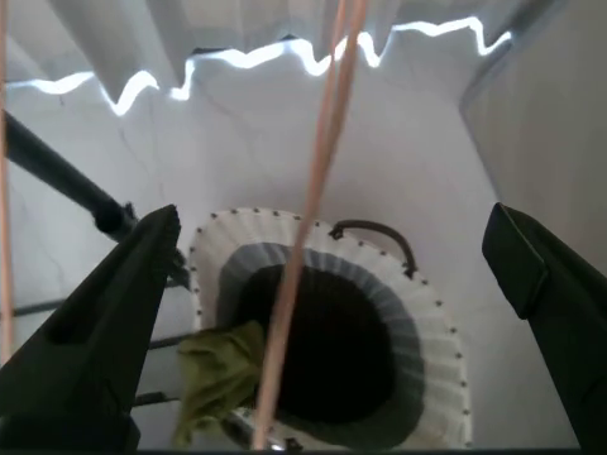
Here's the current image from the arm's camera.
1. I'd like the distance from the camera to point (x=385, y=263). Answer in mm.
664 mm
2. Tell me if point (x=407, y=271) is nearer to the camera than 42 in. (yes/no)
yes
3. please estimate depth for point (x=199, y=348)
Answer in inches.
22.3 in
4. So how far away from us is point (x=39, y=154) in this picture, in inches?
10.3 in
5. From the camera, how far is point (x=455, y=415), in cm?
62.2 cm
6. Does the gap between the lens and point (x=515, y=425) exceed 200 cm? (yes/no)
no
